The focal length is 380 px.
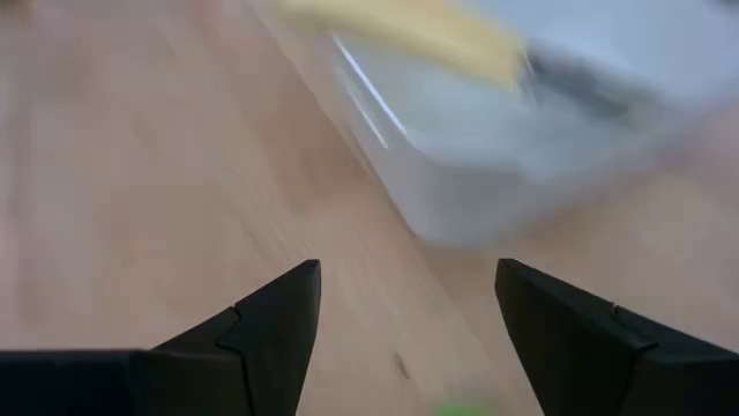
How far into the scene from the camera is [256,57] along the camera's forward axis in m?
0.30

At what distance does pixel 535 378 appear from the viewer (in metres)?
0.09

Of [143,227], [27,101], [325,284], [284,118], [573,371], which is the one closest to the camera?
[573,371]

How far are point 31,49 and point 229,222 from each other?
30.5cm

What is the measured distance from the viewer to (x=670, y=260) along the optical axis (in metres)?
0.18

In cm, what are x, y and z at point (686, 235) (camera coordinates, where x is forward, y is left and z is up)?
(18.5, -15.7, -1.2)

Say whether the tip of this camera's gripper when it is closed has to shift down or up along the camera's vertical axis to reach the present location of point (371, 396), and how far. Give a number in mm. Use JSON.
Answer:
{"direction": "down", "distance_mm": 61}

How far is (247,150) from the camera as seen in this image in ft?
0.80

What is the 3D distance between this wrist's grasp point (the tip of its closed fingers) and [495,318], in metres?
0.09

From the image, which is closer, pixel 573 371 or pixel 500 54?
pixel 573 371

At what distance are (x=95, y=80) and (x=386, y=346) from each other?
0.32 m

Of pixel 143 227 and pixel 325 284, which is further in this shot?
pixel 143 227

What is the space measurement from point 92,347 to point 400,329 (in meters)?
0.15

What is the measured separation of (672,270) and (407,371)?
0.14 meters

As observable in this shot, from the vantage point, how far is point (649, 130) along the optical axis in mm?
213

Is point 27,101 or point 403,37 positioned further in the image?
point 27,101

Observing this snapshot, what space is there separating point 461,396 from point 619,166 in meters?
0.15

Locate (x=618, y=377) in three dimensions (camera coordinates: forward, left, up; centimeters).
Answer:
(6.1, -4.0, -2.7)

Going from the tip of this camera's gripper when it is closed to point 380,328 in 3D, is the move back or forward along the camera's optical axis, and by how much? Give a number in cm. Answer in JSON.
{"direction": "forward", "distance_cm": 6.5}

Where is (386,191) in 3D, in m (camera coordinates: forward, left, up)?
(0.217, -0.009, 0.011)

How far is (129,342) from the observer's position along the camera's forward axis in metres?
0.18

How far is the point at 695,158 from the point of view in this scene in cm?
20.9

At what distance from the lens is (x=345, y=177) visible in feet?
0.74

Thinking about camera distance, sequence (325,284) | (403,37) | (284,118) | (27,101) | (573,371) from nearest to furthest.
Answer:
(573,371) < (403,37) < (325,284) < (284,118) < (27,101)

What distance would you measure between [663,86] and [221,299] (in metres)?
0.28

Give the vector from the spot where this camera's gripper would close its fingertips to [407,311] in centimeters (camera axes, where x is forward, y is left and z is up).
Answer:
(6.9, -0.7, -2.9)

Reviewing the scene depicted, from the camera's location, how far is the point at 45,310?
0.642 feet
